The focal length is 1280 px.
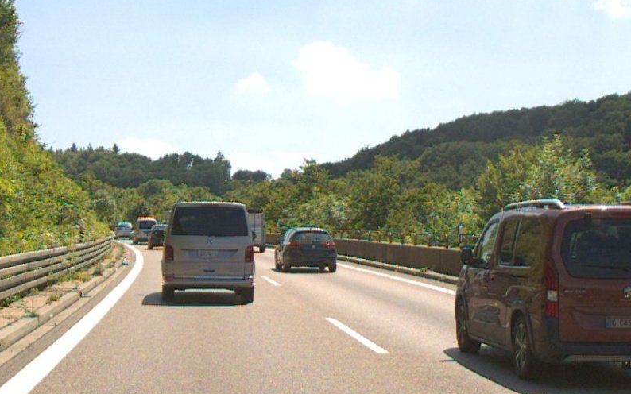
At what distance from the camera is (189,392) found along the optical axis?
1176 centimetres

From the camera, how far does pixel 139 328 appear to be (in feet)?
61.5

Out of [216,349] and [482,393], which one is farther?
[216,349]

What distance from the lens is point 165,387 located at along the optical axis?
12058 mm

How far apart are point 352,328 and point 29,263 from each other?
6.66m

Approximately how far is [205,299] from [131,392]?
48.9ft

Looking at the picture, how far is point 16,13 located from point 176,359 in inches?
2542

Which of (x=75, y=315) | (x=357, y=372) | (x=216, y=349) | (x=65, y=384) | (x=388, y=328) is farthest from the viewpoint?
(x=75, y=315)

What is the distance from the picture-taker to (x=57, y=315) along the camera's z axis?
20.9m

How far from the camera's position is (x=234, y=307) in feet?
78.4

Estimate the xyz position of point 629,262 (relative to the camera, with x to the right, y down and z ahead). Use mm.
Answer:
(2996, 599, 12500)

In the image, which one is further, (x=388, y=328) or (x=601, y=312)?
(x=388, y=328)

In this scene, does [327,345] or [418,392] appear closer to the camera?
[418,392]

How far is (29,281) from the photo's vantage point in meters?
23.5

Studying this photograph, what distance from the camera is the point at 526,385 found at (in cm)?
1286

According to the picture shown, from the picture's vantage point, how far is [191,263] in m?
24.5

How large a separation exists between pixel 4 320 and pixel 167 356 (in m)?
4.14

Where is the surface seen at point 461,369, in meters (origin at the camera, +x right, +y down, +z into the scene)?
(1.59, 1.80, 14.10)

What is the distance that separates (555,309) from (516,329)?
1.22 metres

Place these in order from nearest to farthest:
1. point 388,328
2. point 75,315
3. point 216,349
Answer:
point 216,349 < point 388,328 < point 75,315

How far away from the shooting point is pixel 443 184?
7290 centimetres

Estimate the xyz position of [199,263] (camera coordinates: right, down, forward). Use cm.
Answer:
(-223, 121, 2453)

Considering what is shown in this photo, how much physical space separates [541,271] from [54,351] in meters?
5.93
